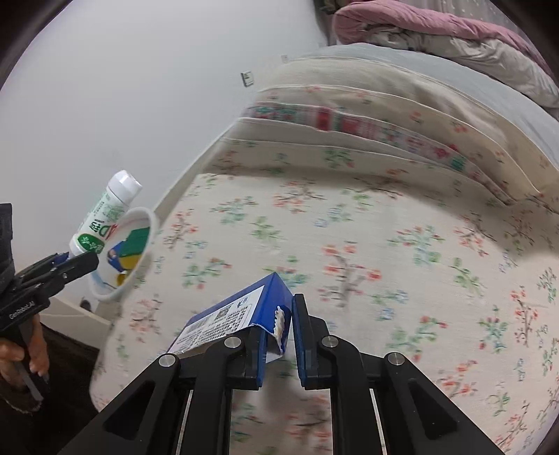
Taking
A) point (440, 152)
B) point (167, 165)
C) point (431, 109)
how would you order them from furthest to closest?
point (167, 165) > point (440, 152) > point (431, 109)

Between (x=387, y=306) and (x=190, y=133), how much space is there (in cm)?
90.9

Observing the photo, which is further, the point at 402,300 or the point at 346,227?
the point at 346,227

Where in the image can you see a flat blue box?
(230, 315)

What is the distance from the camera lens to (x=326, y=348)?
0.070m

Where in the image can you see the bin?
[139,252]

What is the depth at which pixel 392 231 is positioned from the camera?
0.578 ft

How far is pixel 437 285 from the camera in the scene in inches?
5.58

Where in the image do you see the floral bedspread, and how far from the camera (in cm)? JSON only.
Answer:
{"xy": [349, 245], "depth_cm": 18.3}

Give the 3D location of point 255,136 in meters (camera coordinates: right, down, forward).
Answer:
(-0.030, -0.126, 0.225)

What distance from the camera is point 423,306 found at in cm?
13.7

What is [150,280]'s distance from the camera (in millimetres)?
217

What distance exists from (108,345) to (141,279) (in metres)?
0.103

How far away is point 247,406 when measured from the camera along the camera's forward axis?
12.9 centimetres

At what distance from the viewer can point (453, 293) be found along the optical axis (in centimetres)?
13.4

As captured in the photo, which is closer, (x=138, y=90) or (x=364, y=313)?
(x=364, y=313)

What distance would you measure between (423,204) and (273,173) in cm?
17.8

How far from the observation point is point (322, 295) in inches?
6.52

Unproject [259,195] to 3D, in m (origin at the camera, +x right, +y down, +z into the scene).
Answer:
(-0.025, -0.059, 0.245)

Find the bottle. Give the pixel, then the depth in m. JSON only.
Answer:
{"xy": [104, 213], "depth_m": 0.140}

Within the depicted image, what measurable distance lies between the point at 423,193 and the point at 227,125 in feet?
3.231
